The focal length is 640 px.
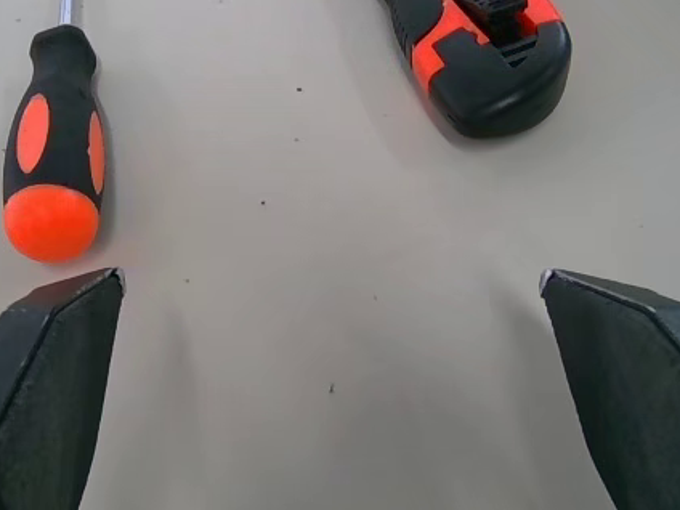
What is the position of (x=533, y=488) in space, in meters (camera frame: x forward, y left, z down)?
(0.105, -0.031, 0.038)

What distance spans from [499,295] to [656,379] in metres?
0.051

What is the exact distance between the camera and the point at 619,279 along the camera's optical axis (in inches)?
4.91

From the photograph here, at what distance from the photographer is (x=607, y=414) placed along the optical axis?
3.40 inches

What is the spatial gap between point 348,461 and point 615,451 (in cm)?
4.5

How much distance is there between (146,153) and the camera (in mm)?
159

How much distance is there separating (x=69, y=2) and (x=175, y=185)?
9.3cm

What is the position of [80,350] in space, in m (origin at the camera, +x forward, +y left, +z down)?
(0.080, 0.034, 0.013)

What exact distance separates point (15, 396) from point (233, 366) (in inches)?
2.55

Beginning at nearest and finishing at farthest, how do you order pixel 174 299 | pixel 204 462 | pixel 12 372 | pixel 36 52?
pixel 12 372 → pixel 204 462 → pixel 174 299 → pixel 36 52

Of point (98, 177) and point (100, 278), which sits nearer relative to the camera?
point (100, 278)

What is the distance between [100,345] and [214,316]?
0.134 ft

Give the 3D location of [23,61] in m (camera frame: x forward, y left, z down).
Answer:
(0.188, 0.098, -0.060)

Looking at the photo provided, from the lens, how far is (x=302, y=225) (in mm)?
141

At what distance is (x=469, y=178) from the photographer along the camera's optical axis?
0.465 ft

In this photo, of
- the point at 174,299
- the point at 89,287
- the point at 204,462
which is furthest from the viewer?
the point at 174,299

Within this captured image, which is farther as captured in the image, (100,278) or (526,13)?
(526,13)

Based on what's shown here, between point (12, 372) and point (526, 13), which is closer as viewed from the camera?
point (12, 372)

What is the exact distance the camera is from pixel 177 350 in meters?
0.127

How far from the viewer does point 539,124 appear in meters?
0.147

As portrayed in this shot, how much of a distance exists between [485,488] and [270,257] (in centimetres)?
6.3

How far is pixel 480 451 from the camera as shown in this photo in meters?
0.110

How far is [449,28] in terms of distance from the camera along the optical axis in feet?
0.498
